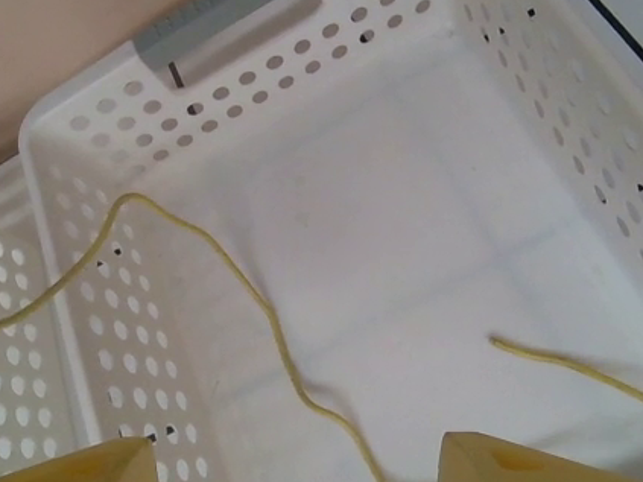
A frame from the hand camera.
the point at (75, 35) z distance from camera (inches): 12.7
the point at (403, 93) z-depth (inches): 11.7
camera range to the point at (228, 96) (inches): 11.1
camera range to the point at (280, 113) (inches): 12.0
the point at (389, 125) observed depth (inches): 11.5
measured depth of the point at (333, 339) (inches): 10.6
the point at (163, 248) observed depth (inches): 12.1
